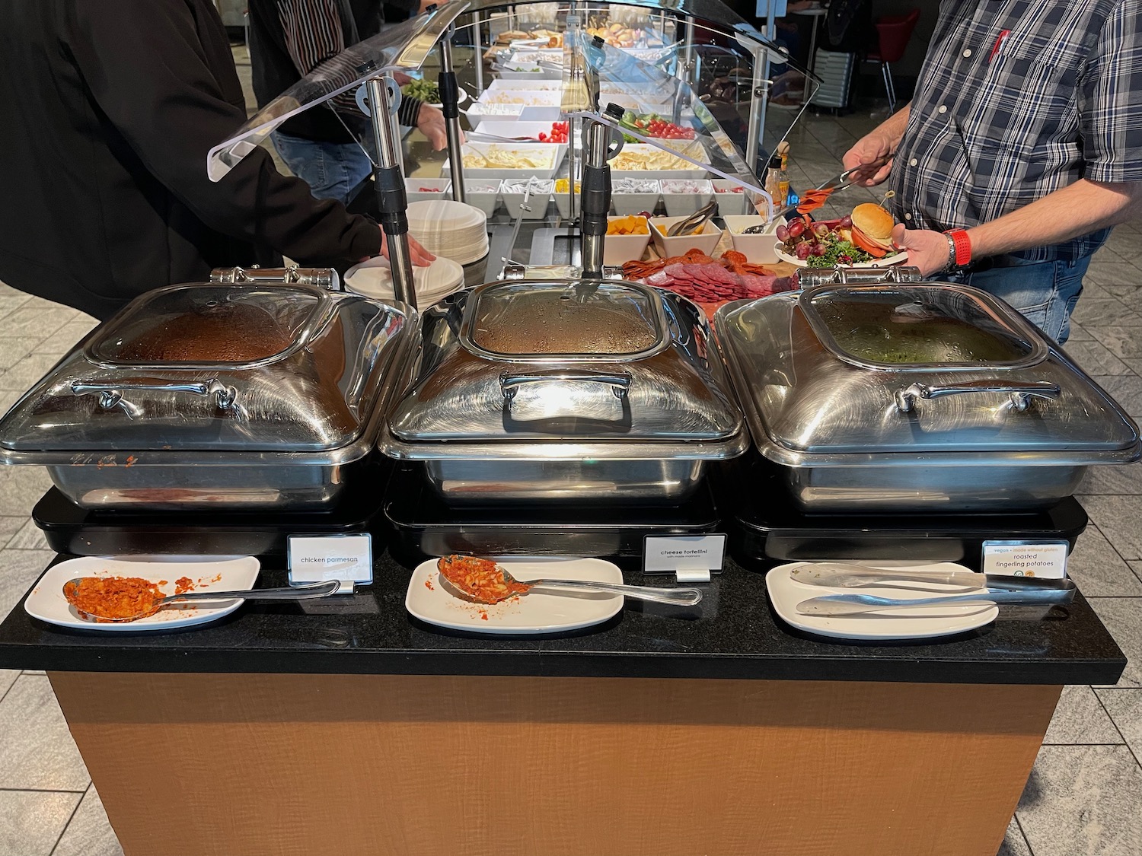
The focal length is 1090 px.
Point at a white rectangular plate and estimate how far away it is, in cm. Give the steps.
Location: (145, 570)
Opposite edges: (24, 602), (257, 577)
Apparent span = sqrt((257 - 24)^2 + (602 - 577)^2) = 234 px
Actual span ≈ 26.4 cm
Distance = focal length * actual span / apparent span = 1090 * 26.4 / 234 = 123.0 cm
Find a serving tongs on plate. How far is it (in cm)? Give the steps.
Location: (894, 579)
Opposite edges: (789, 577), (1075, 590)
Apparent span = sqrt((1075 - 789)^2 + (590 - 577)^2) = 286 px
Actual span ≈ 31.8 cm
Distance = focal length * actual span / apparent span = 1090 * 31.8 / 286 = 121.2 cm
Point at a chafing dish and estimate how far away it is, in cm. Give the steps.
Location: (563, 396)
Opposite edges: (406, 396), (731, 399)
Apparent span = sqrt((731 - 406)^2 + (399 - 396)^2) = 325 px
Actual span ≈ 35.0 cm
Distance = focal length * actual span / apparent span = 1090 * 35.0 / 325 = 117.4 cm
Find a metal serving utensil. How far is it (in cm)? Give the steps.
Location: (221, 595)
Opposite edges: (70, 602), (339, 586)
Apparent span = sqrt((339 - 70)^2 + (602 - 586)^2) = 269 px
Actual span ≈ 29.9 cm
Distance = focal length * actual span / apparent span = 1090 * 29.9 / 269 = 121.2 cm
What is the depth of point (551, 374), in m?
1.16
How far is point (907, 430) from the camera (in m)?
1.14
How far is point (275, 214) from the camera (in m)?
1.71
